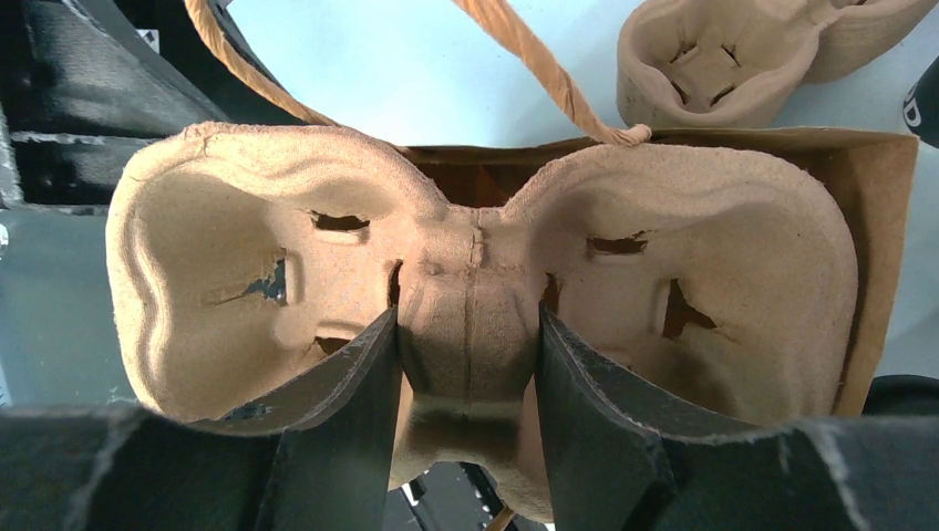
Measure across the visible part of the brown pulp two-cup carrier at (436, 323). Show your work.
Physical span: about 20.6 cm
Edge pixels: (114, 305), (846, 346)
Span in the image = sqrt((846 - 114)^2 + (346 - 305)^2) = 733 px
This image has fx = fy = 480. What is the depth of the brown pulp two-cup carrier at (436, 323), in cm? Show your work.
Depth = focal length * physical span / span in the image = 480 * 20.6 / 733 = 13.5 cm
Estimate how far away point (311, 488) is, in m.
0.06
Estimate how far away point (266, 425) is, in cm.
6.4
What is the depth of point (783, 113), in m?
0.39
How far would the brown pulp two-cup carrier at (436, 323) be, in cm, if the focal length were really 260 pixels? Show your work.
Depth = focal length * physical span / span in the image = 260 * 20.6 / 733 = 7.3 cm
